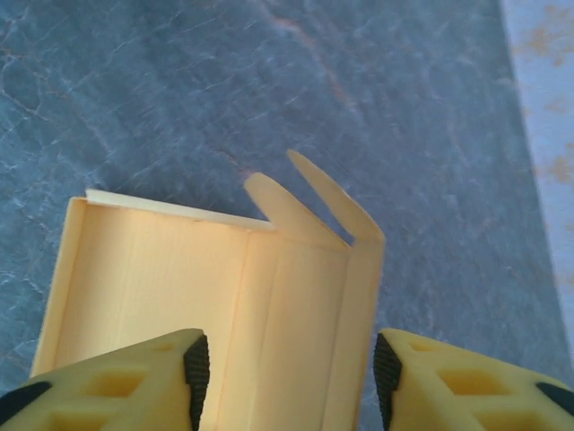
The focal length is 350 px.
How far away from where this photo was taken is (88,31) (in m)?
0.19

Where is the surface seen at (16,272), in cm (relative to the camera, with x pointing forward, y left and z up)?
(17.9, 14.1, -3.1)

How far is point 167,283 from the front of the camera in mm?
213

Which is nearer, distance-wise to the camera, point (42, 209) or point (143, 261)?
point (42, 209)

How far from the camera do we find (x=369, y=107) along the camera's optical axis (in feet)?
0.95

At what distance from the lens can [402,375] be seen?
73 mm

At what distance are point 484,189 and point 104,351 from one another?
0.37m

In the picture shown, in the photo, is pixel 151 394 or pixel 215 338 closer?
pixel 151 394

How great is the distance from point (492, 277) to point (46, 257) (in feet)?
1.31

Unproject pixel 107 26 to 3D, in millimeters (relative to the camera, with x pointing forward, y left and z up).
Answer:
(196, 104, 105)

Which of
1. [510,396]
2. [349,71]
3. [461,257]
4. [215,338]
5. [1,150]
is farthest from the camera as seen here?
[461,257]

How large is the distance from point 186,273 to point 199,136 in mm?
87

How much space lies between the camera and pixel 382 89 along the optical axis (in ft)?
0.97

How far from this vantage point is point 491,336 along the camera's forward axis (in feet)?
1.24

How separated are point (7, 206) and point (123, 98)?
82mm

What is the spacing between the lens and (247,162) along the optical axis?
0.24 meters

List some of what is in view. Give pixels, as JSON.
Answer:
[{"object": "box", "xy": [270, 296]}]

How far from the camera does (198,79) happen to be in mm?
221
